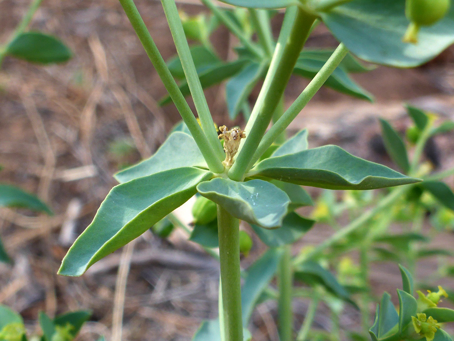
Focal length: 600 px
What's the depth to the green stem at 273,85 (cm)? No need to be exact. 9 cm
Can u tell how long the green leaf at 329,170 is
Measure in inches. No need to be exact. 1 in
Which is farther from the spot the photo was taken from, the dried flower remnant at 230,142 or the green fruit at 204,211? the green fruit
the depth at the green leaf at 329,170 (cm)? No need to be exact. 10 cm
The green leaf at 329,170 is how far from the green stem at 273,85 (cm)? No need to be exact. 2 cm
